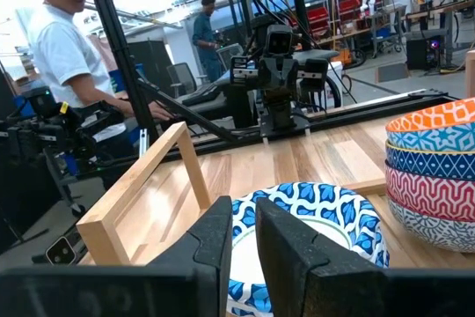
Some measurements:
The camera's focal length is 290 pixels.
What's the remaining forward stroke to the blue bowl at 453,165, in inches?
4.7 in.
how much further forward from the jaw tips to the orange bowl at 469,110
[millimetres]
204 mm.
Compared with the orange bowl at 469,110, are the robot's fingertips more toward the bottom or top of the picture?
Bottom.
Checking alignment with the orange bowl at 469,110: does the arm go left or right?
Right.
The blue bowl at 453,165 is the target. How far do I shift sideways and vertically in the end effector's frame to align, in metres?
0.184 m right / 0.031 m down.
